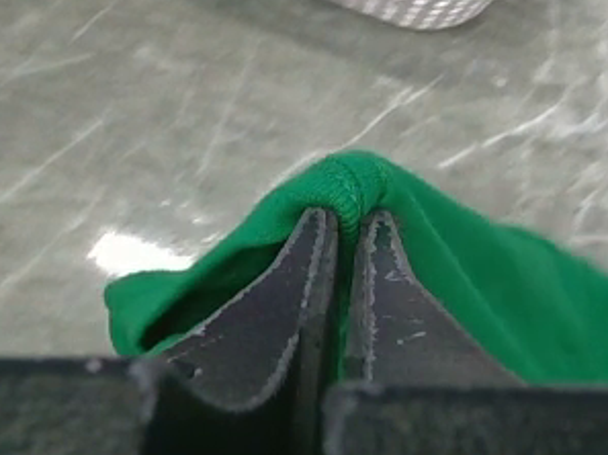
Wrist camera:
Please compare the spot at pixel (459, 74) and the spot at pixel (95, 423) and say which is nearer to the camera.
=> The spot at pixel (95, 423).
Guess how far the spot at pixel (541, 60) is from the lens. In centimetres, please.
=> 46.3 cm.
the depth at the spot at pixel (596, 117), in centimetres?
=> 45.5 cm.
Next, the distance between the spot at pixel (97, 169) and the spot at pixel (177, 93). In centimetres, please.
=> 5.9 cm.
